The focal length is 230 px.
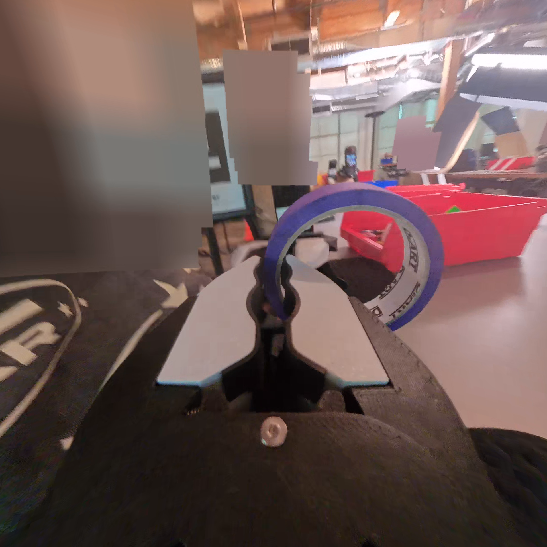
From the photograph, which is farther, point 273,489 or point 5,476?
point 5,476

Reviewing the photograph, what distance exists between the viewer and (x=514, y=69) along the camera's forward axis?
2.002 feet

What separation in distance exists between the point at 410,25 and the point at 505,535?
222.22 inches

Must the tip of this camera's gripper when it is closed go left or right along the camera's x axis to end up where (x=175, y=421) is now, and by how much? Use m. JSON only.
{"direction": "left", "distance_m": 0.022}

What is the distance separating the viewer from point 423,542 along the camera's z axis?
3.7 cm

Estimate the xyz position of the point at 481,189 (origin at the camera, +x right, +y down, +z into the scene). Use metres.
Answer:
(2.162, -0.871, 2.384)

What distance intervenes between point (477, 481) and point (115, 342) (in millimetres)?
204

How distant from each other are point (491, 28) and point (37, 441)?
6164 millimetres

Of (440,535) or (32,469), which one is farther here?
(32,469)

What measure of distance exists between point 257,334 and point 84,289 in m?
0.173

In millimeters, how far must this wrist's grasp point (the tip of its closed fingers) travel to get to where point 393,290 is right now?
81

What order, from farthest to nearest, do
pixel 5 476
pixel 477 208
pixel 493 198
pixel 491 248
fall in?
pixel 477 208
pixel 493 198
pixel 491 248
pixel 5 476

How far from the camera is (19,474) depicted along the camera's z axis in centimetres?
10.9

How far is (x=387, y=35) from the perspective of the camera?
361.2cm

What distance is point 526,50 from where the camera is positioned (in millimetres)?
586

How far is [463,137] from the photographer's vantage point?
93.2 cm

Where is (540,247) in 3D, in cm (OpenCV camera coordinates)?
(54.2, -5.3, 46.6)

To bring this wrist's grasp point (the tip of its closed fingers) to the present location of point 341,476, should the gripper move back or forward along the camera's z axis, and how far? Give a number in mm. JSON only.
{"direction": "back", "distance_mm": 101}

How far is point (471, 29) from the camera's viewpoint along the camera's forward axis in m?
3.523

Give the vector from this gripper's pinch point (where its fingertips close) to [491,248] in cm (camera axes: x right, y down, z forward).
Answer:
(39.5, -3.6, 27.2)

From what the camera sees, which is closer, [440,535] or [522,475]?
[440,535]

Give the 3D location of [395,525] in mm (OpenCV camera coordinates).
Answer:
(20, 42, 38)

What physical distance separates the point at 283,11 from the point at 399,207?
5.389m

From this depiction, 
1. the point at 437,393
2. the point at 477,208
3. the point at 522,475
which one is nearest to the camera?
the point at 437,393

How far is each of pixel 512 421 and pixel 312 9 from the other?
508.9 centimetres

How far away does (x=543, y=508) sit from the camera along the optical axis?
120 mm

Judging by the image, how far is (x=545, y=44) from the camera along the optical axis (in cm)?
351.9
